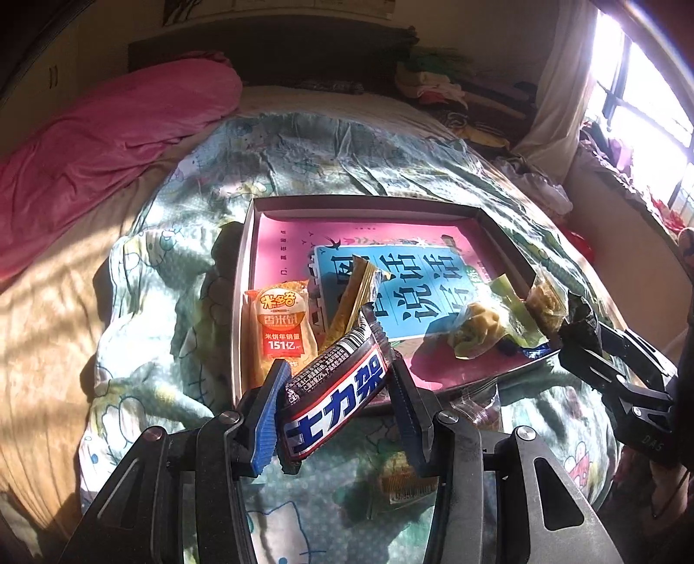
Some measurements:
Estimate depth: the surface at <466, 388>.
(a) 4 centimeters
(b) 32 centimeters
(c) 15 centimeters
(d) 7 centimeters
(c) 15 centimeters
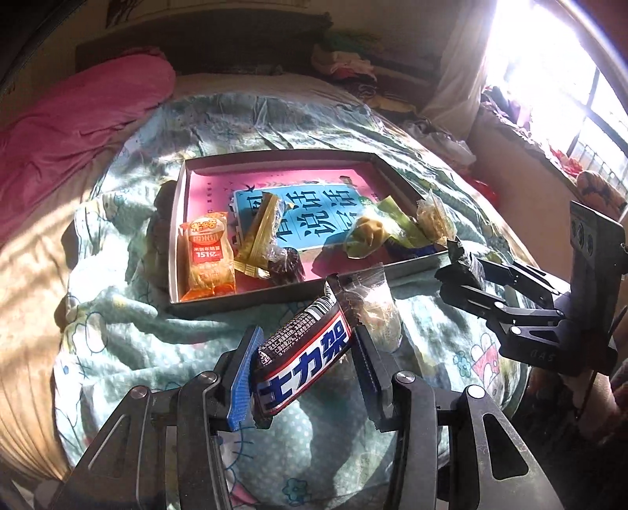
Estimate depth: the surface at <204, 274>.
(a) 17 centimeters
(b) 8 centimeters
(a) 17 centimeters
